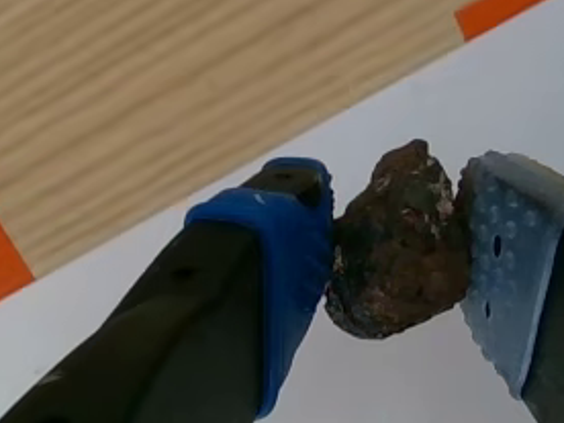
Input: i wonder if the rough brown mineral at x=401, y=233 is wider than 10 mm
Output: Yes
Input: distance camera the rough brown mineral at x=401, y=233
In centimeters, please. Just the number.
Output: 13.6
